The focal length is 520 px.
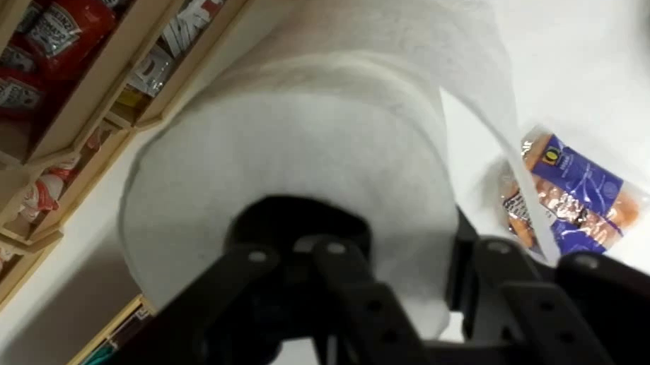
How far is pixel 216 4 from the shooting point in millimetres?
384

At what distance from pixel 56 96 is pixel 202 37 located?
130 millimetres

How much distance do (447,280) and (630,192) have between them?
338 mm

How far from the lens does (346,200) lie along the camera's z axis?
0.466 feet

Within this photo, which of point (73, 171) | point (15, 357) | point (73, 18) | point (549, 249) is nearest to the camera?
point (73, 18)

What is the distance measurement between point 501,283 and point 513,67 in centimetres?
34.1

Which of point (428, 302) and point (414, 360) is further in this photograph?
point (428, 302)

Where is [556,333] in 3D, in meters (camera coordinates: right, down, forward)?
(0.040, 0.026, 0.093)

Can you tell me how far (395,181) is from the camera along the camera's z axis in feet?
0.459

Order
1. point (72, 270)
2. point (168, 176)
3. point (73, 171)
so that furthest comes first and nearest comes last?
point (72, 270) → point (73, 171) → point (168, 176)

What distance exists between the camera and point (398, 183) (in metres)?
0.140

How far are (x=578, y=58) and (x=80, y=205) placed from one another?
1.561 ft

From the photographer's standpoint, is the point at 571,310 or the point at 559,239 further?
the point at 559,239

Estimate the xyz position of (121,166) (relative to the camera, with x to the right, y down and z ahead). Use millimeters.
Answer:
(-201, -16, 503)

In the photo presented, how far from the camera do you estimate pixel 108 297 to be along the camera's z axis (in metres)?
0.550

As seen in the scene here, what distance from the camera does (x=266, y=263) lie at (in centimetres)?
12.1

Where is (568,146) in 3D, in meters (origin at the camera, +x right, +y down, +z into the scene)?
(0.194, -0.029, 0.426)

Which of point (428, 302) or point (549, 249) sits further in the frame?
point (549, 249)

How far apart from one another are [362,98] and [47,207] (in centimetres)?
41.8

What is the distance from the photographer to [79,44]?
29.4cm

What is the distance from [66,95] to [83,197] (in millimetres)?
217

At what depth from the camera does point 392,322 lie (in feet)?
0.308

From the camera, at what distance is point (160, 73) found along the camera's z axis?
41.9 centimetres
